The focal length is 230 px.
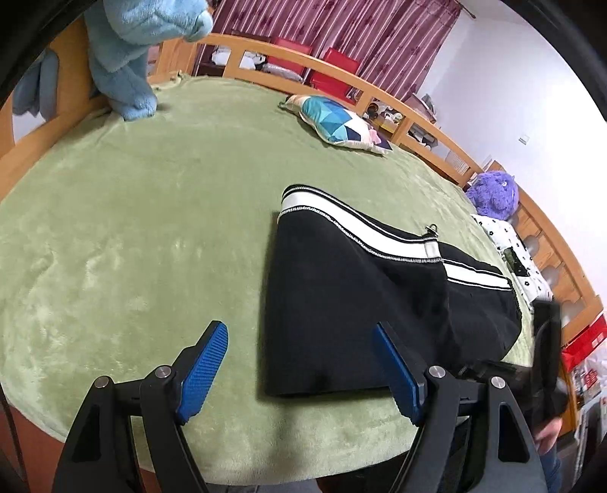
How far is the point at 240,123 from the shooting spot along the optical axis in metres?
0.512

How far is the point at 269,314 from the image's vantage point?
0.635 ft

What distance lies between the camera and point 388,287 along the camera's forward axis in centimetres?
24.5

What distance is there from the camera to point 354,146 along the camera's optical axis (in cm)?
66.8

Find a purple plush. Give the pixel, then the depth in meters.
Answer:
[493,193], 1.063 meters

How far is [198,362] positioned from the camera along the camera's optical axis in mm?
78

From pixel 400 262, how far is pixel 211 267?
0.706 feet

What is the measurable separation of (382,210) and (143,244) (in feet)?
1.466

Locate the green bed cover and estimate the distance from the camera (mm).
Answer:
(151, 227), 221 mm

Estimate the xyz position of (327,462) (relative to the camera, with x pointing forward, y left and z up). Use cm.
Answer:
(14.5, -2.4, -17.0)

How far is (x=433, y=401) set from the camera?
0.058m

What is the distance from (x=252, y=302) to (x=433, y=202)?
78.7 cm

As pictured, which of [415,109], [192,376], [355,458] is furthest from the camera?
[415,109]

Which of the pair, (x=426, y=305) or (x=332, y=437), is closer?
(x=332, y=437)

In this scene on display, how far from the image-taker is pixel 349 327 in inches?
7.68

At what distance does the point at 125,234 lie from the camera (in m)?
0.200

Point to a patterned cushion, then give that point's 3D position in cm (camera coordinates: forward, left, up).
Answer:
(337, 121), at (61.3, -11.4, 43.6)

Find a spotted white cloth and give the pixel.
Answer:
[511, 242]

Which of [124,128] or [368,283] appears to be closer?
[368,283]

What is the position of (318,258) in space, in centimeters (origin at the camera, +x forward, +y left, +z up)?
(22.6, -1.8, 0.6)

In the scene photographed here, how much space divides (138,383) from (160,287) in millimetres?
142

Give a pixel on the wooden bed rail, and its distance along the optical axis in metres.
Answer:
(341, 76), 0.817 metres

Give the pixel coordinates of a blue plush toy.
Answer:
[128,57]
